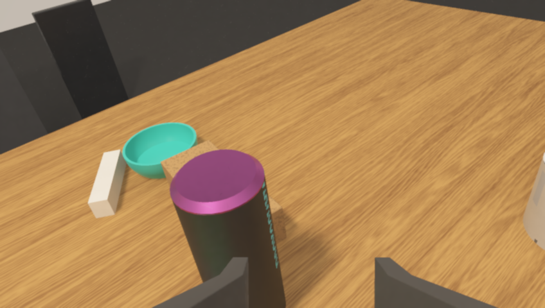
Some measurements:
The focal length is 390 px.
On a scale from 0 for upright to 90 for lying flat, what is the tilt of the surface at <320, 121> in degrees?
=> 90 degrees
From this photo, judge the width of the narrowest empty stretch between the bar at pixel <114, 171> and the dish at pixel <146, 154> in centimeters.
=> 0.6 cm
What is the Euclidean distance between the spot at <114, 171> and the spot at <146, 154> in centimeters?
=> 5.6 cm
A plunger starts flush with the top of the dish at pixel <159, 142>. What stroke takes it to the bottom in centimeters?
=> 2.2 cm
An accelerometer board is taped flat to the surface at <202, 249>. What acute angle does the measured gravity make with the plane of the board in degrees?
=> 0 degrees
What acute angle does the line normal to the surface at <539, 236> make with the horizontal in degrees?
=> 2 degrees
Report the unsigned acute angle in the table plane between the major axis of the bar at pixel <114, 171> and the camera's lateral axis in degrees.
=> 80 degrees
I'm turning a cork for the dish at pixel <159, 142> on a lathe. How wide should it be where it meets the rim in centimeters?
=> 7.9 cm
